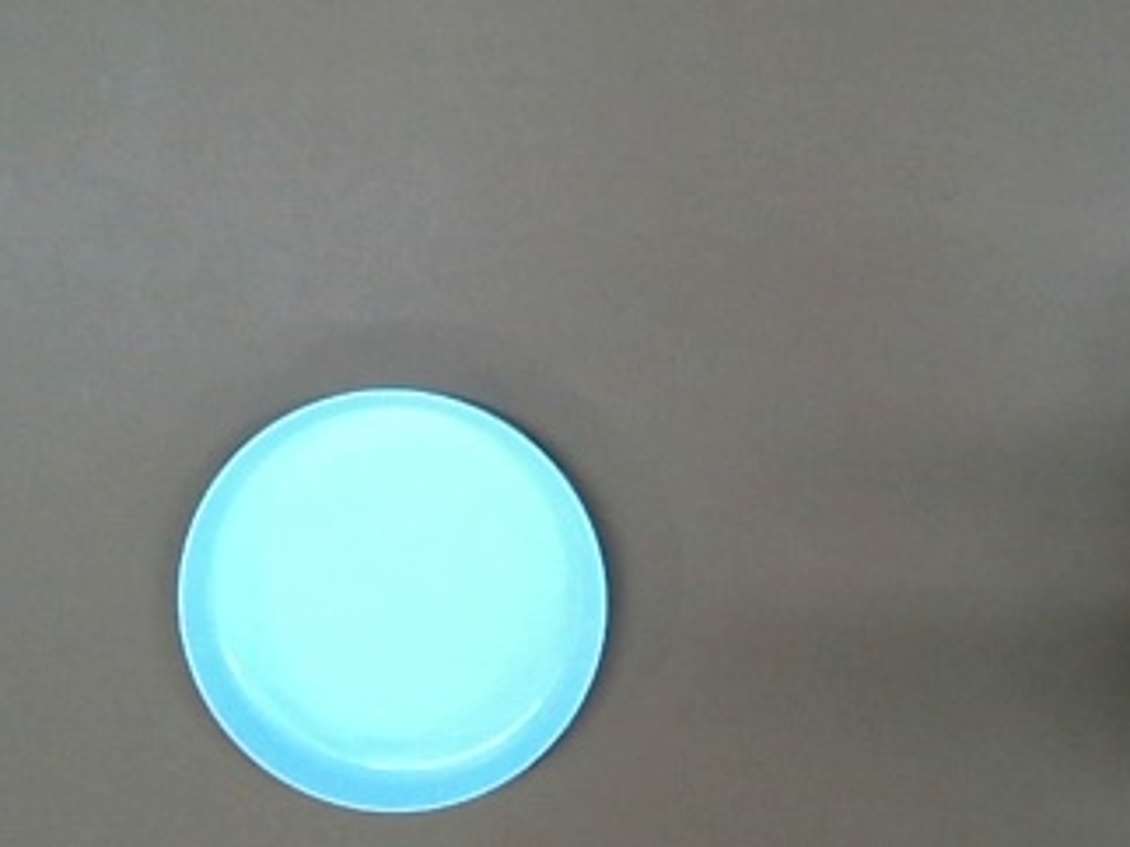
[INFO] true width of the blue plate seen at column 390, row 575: 18.6 centimetres.
